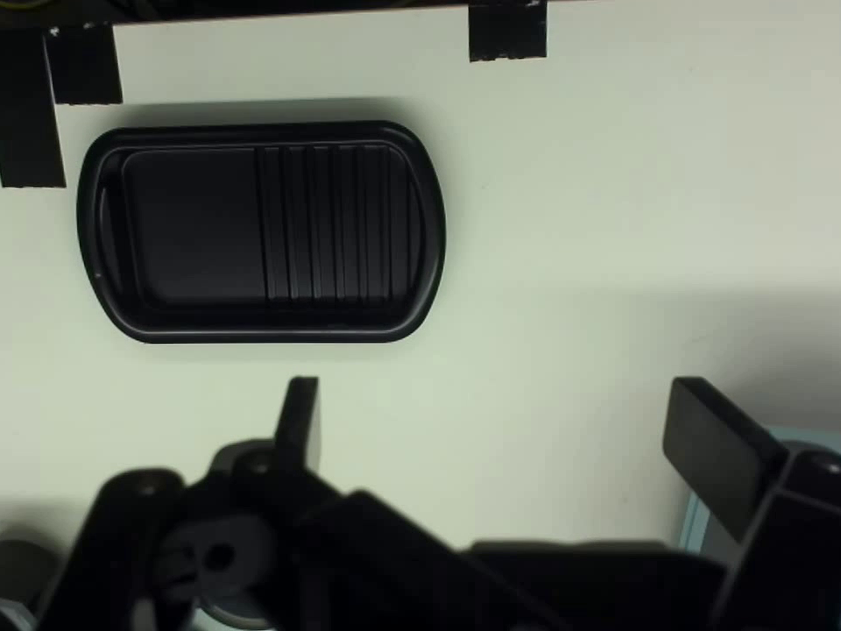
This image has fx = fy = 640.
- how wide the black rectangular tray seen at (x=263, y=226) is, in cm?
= 15.0
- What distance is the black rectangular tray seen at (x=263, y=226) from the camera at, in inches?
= 18.5
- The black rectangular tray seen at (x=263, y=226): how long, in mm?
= 257
